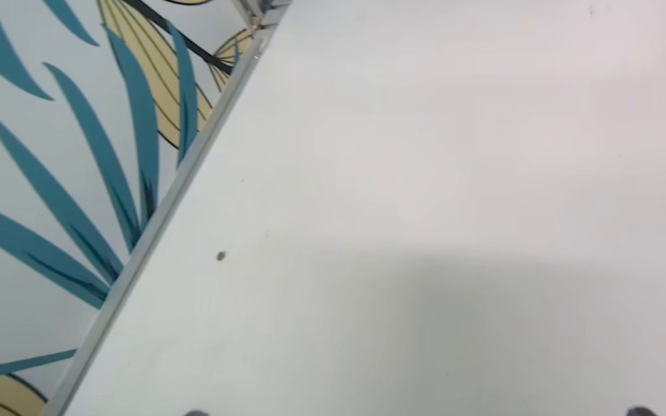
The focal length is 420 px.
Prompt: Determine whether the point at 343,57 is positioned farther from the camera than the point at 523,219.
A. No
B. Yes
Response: B. Yes

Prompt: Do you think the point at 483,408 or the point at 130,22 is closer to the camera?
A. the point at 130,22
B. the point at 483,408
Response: B. the point at 483,408

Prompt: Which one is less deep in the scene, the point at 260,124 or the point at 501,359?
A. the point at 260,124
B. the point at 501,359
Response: B. the point at 501,359

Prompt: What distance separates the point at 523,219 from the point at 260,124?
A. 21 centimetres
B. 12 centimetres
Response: A. 21 centimetres

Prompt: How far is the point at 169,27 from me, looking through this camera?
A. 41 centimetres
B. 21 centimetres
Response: A. 41 centimetres

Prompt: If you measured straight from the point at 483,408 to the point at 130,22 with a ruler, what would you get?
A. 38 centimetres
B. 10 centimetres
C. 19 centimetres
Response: A. 38 centimetres

